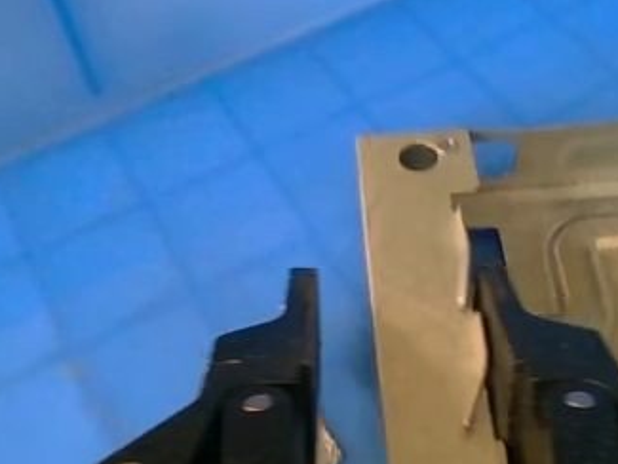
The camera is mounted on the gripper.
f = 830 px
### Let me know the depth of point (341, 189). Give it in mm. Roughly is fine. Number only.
244

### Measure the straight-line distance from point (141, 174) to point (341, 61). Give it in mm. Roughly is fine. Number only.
76

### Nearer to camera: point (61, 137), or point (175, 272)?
point (175, 272)

